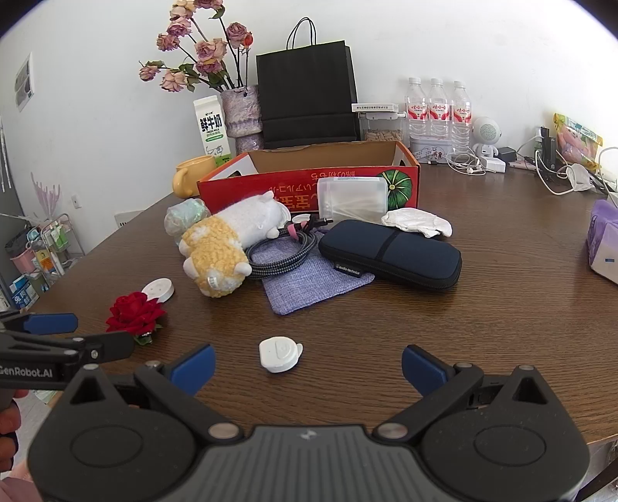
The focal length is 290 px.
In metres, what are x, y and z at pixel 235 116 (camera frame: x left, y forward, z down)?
(0.208, 0.697, -0.456)

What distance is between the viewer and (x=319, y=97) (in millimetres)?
629

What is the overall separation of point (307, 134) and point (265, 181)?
400mm

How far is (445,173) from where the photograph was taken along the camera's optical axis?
554 millimetres

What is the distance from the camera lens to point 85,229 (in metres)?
1.374

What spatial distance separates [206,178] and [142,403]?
0.421m

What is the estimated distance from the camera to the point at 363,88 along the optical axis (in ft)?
2.206

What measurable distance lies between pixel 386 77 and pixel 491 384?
832 millimetres

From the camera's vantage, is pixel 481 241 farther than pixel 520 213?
No

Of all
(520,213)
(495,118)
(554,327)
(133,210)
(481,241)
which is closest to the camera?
(554,327)

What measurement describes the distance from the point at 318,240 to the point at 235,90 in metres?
0.610

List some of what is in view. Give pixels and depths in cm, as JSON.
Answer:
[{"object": "dark pouch", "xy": [390, 251], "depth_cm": 25.8}, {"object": "small white tag", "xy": [280, 352], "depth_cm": 19.9}]

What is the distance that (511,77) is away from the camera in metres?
0.506

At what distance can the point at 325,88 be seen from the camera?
0.611 metres

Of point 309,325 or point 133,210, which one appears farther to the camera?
point 133,210

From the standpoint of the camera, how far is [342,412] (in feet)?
0.550

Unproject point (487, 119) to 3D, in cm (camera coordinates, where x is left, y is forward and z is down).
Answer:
(-47.9, 57.6, -43.0)

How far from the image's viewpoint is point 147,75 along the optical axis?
593 millimetres
